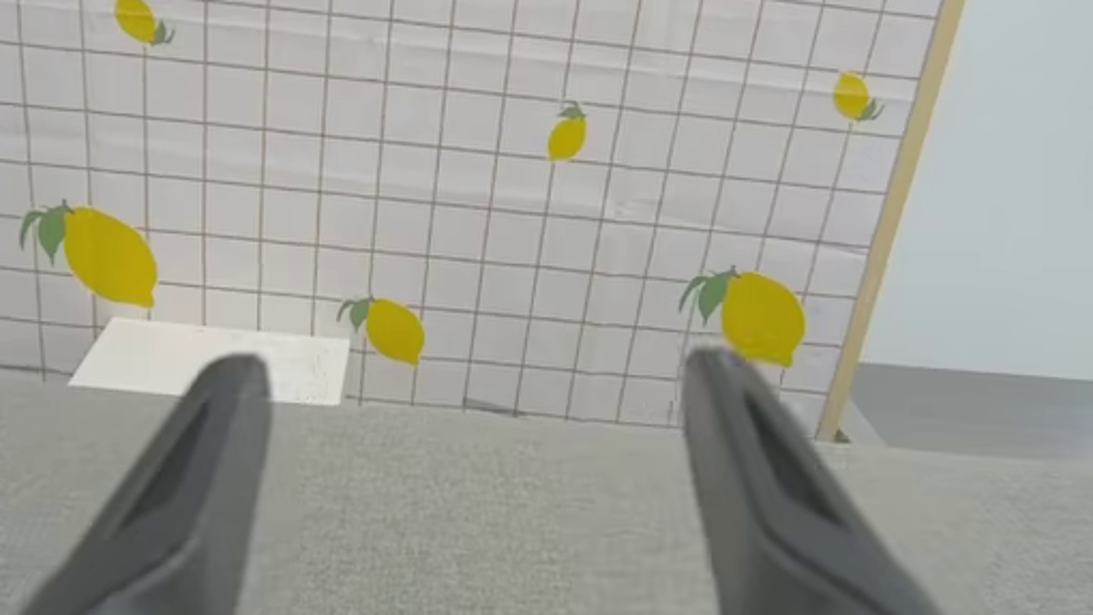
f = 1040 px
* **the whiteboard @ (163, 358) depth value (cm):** 91.3
